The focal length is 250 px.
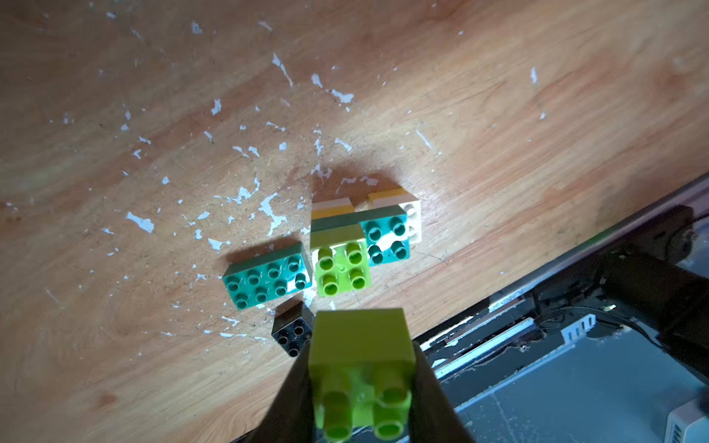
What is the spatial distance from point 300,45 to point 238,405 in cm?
31.9

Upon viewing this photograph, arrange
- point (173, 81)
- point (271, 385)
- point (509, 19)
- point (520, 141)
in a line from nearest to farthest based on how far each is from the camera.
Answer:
1. point (173, 81)
2. point (509, 19)
3. point (520, 141)
4. point (271, 385)

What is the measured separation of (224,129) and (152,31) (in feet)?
0.211

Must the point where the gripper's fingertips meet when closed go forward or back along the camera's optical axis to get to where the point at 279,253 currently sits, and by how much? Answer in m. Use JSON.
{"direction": "forward", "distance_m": 0.113}

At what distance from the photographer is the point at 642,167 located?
0.254 metres

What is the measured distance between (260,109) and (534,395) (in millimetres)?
462

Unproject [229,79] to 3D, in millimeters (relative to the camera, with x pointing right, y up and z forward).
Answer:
(-89, 87, 171)

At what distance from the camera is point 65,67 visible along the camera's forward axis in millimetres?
154

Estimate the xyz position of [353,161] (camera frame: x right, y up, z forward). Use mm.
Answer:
(-4, 41, 203)

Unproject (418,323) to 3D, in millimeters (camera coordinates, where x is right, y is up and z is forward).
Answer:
(64, -108, 265)

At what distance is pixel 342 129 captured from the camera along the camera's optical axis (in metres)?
0.193

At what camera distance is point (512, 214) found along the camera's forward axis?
0.244m

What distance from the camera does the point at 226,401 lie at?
25.4 centimetres

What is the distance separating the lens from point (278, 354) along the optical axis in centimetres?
24.8

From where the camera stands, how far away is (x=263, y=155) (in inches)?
7.46

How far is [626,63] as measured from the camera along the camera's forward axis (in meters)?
0.217

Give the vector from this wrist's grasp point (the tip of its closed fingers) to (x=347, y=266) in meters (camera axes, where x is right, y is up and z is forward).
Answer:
(-0.007, 0.023, 0.046)

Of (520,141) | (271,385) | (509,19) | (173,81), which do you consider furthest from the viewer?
(271,385)

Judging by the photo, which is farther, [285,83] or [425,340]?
[425,340]

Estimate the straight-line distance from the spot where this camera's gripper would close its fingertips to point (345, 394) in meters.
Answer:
0.024

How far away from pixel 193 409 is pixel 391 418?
0.280 meters

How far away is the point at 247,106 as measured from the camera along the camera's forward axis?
0.584 feet

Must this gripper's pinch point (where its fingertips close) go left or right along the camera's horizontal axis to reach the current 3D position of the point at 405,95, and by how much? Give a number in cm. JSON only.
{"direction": "right", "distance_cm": 3.6}

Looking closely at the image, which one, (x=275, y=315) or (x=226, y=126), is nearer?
(x=226, y=126)

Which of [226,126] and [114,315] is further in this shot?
[114,315]
